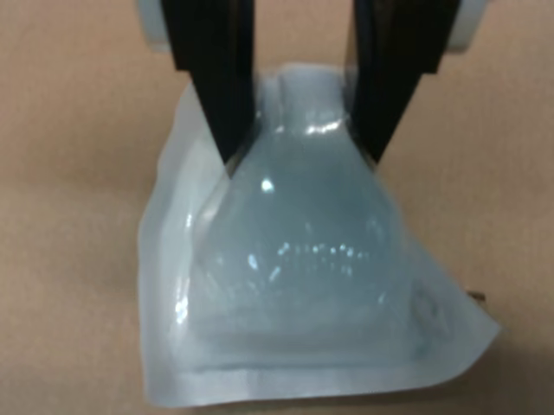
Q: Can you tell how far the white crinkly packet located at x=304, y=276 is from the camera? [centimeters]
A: Approximately 10.9 centimeters.
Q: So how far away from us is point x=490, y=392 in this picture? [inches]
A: It's 4.4 inches away.
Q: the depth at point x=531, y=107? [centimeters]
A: Approximately 14.7 centimeters.
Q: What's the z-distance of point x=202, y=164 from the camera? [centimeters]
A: About 12.8 centimeters.
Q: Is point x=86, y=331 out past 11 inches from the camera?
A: No
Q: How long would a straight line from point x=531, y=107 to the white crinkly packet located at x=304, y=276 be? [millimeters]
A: Straight line: 84 millimeters.
